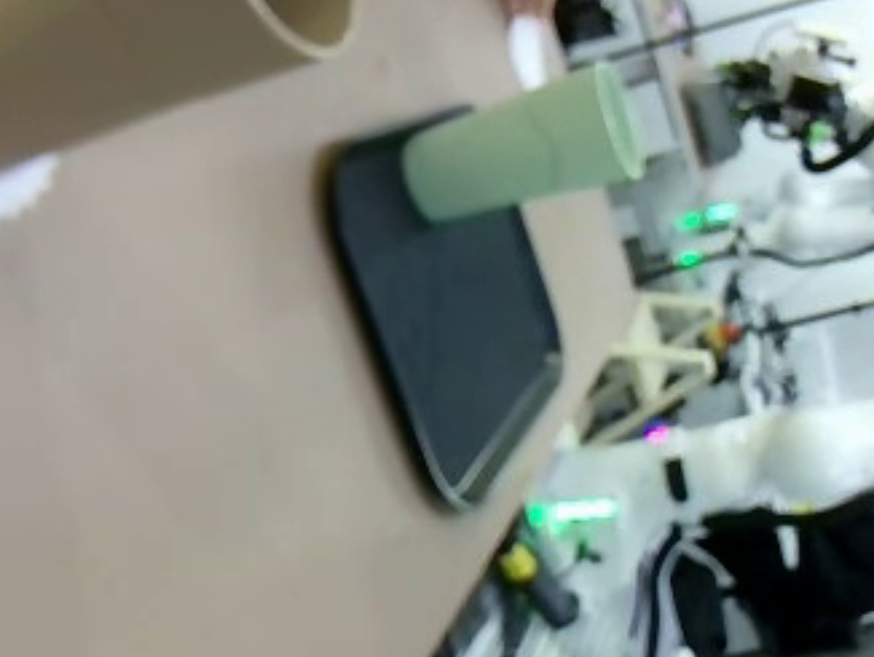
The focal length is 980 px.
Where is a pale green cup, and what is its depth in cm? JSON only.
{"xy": [558, 135], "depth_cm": 64.3}
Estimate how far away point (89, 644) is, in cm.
34.4
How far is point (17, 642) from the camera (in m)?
0.311
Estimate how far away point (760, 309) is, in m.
3.192
